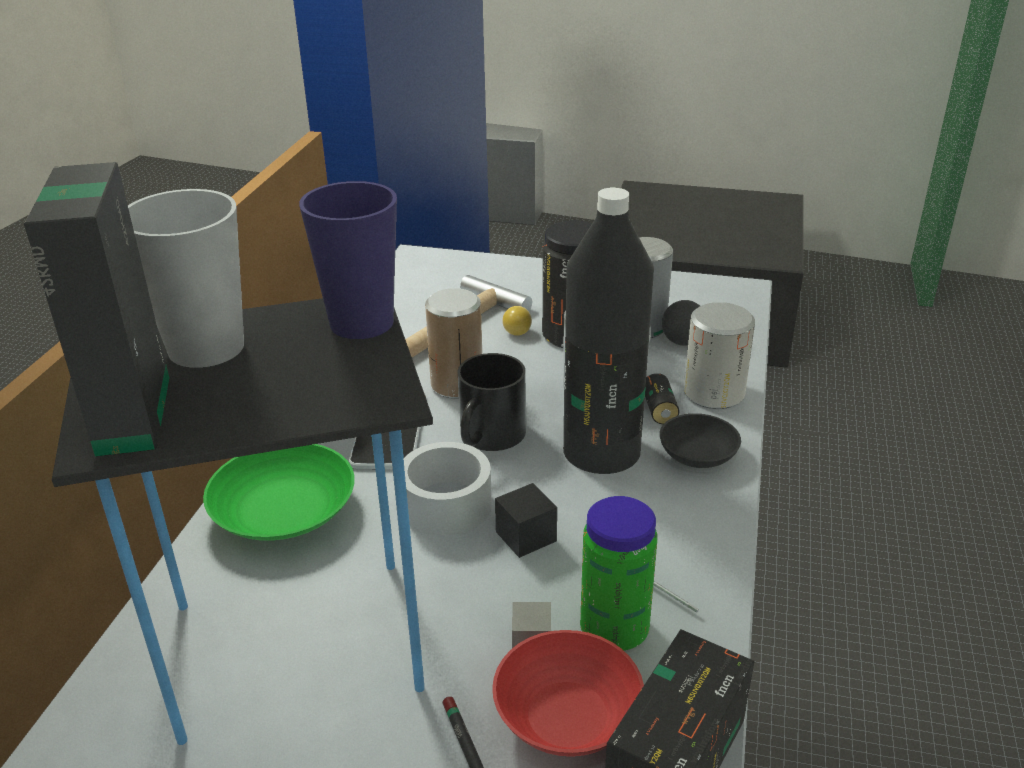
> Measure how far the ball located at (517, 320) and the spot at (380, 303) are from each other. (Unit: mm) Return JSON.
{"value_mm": 575}
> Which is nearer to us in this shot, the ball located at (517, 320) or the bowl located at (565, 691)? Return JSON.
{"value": "bowl"}
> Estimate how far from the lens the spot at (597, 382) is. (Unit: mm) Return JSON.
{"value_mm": 1039}
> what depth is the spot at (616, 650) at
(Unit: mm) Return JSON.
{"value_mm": 849}
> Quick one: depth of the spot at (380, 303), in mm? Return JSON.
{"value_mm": 764}
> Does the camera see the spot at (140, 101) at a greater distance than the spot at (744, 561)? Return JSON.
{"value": true}
